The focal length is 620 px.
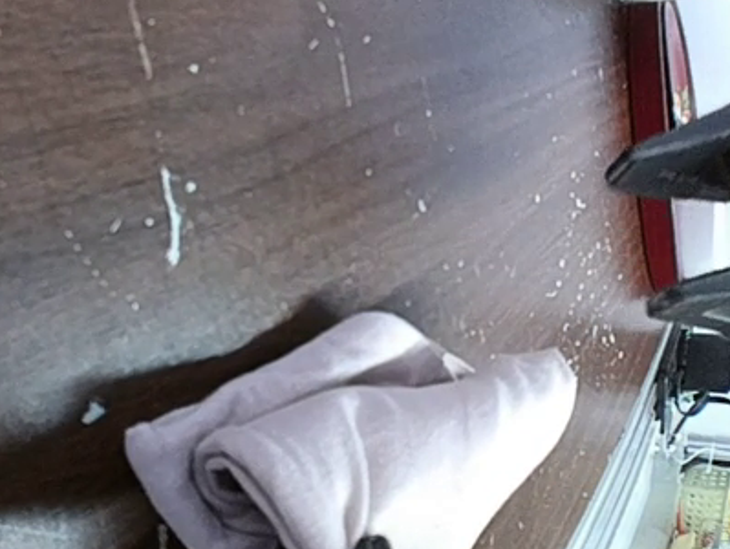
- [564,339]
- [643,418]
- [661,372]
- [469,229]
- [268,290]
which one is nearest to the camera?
[268,290]

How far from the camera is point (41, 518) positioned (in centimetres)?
7.8

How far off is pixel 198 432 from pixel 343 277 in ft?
0.175

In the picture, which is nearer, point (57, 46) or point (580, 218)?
point (57, 46)

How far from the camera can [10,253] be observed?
0.075 meters

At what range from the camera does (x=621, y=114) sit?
0.382m

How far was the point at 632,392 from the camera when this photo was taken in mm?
424

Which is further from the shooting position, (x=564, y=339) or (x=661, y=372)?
(x=661, y=372)

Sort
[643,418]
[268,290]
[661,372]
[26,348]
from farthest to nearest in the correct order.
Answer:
[661,372] > [643,418] > [268,290] > [26,348]

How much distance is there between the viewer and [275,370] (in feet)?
0.361

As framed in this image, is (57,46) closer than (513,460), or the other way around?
(57,46)

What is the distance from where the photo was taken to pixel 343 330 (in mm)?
123

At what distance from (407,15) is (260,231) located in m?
0.080

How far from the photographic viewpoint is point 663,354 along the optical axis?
0.544 meters

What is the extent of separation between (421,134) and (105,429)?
112 mm

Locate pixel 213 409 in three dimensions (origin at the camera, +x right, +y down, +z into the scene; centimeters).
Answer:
(-2.5, 2.2, 9.8)

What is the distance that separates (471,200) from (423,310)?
4.3 cm

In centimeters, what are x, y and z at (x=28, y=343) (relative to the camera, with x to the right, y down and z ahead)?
(-4.7, 1.0, 7.8)

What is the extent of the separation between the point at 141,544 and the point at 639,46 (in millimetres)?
444

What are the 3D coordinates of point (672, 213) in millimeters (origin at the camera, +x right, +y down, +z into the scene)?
(224, -42, 409)

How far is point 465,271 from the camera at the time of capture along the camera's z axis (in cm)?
18.6

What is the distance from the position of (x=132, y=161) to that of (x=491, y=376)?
84 mm

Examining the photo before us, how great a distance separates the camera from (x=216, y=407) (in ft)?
0.325
